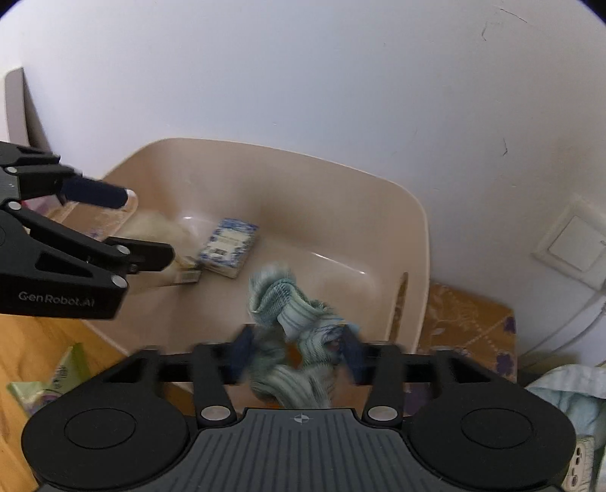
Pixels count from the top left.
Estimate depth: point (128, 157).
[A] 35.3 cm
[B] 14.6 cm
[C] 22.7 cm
C
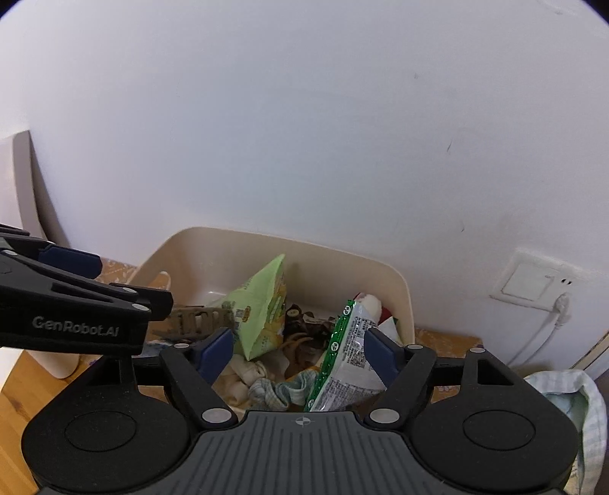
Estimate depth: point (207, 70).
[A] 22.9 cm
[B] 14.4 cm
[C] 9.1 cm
A
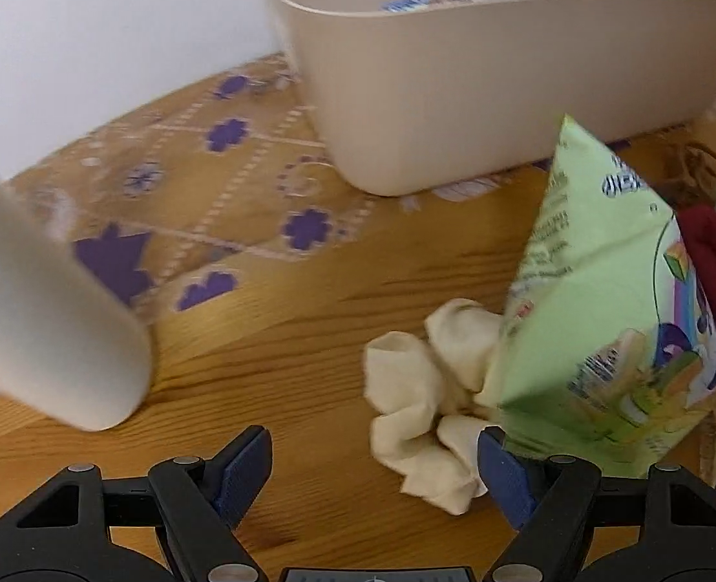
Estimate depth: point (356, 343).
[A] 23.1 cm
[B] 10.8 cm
A
